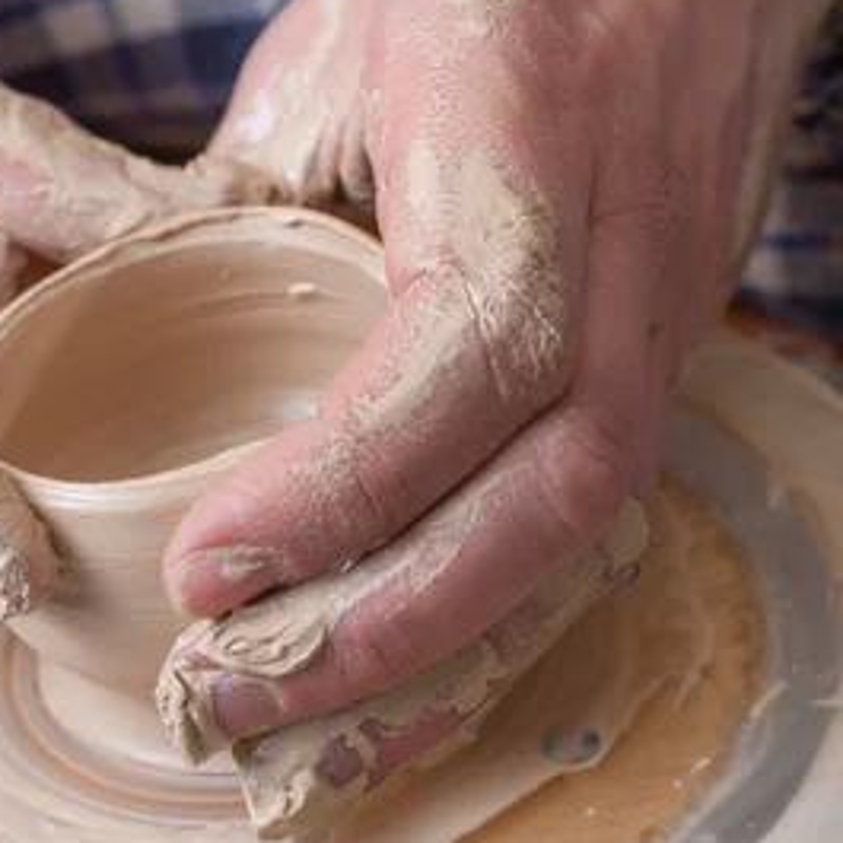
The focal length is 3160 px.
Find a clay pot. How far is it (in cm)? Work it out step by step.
Location: (154, 399)
Edge pixels: (14, 628), (287, 208)
Apparent size = sqrt((287 - 14)**2 + (628 - 208)**2) = 501 px
Physical size ~ 8.3 cm
Distance from the camera = focal length * physical size / apparent size = 3160 * 8.3 / 501 = 52.4 cm
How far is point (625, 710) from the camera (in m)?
0.496
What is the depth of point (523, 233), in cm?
46.1
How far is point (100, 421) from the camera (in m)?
0.536
